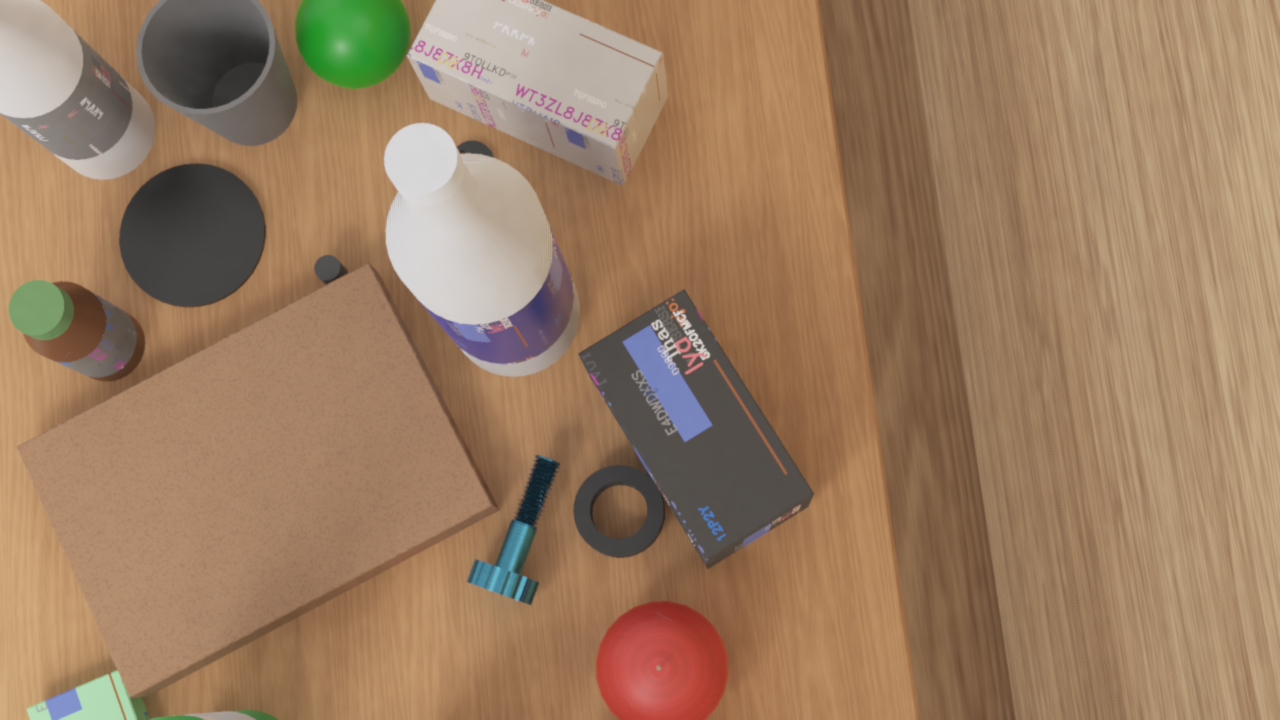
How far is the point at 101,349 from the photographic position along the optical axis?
0.94 metres

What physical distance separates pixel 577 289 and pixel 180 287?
0.23m

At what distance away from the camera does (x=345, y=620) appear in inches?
37.67

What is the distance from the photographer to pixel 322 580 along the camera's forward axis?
931 mm

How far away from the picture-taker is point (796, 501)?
880 millimetres

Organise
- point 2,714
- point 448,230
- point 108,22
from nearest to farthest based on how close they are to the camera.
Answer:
point 448,230, point 2,714, point 108,22

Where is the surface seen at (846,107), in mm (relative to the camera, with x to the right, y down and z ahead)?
(205, -250, 1674)

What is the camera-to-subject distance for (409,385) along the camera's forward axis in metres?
0.95

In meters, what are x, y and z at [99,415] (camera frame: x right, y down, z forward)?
(-0.305, 0.031, 0.955)

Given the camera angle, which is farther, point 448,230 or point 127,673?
point 127,673

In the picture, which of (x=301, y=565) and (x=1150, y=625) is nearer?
(x=301, y=565)

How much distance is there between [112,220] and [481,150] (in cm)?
22.5

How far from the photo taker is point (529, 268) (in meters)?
0.79

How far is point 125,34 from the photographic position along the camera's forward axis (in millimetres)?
1028

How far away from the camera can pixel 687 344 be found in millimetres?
898

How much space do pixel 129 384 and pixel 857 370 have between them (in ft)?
1.39

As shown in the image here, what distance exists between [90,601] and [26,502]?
0.08m
